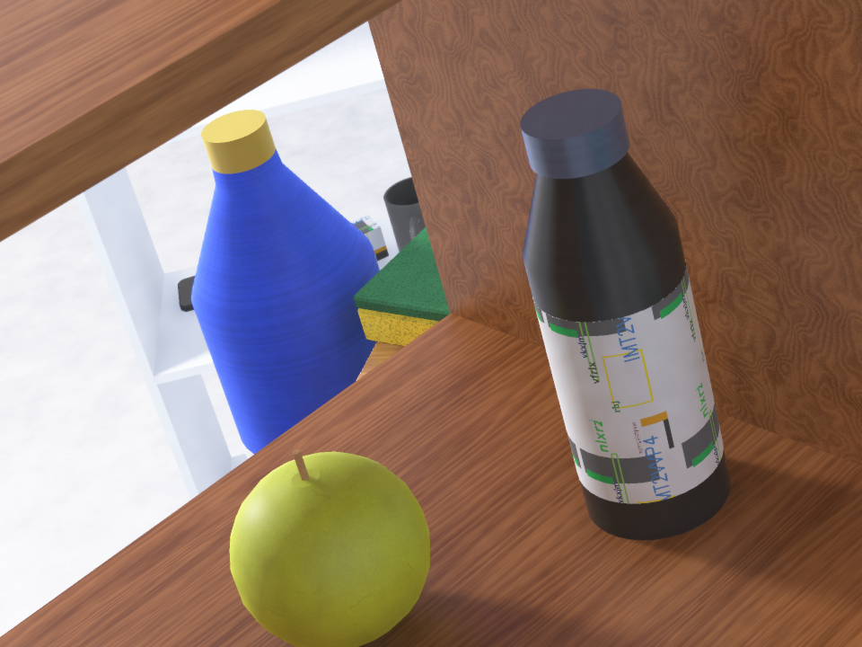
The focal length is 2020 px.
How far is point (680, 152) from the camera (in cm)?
63.0
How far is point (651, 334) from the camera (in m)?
0.601
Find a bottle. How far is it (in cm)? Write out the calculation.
Position in the image: (620, 324)
Edges: (564, 93), (672, 535)
Size in pixels = √((672 − 564)² + (535 − 93)²) = 455 px
Actual size ≈ 14.6 cm
Distance from the camera = focal length × actual size ÷ size in pixels = 2020 × 14.6 ÷ 455 = 64.8 cm
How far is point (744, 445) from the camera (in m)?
0.669
